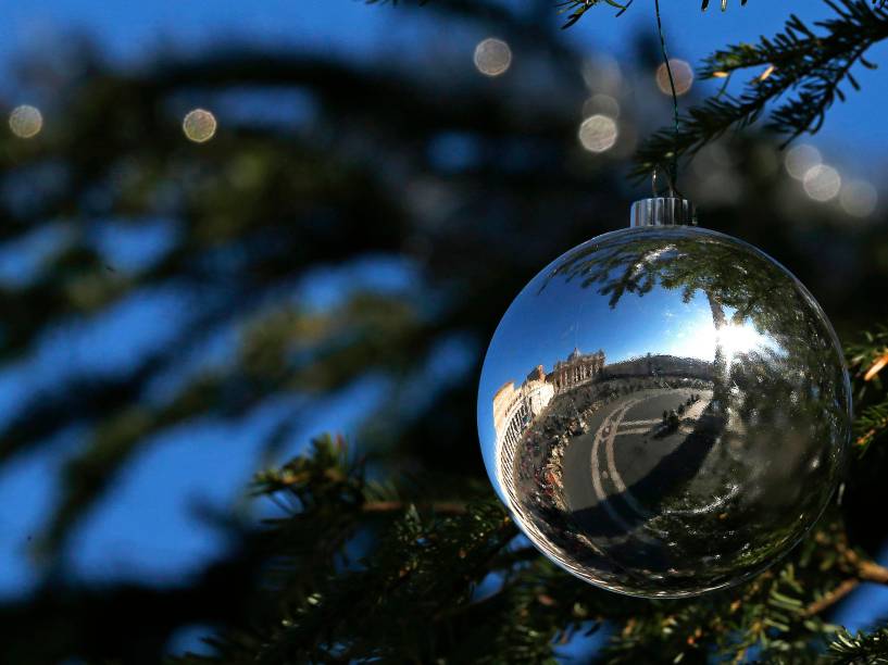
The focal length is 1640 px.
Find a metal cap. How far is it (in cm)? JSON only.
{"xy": [663, 212], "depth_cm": 46.7}
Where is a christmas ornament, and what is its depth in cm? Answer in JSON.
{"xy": [664, 406], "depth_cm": 40.9}
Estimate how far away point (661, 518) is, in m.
0.418
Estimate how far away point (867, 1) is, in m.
0.483
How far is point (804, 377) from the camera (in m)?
0.421
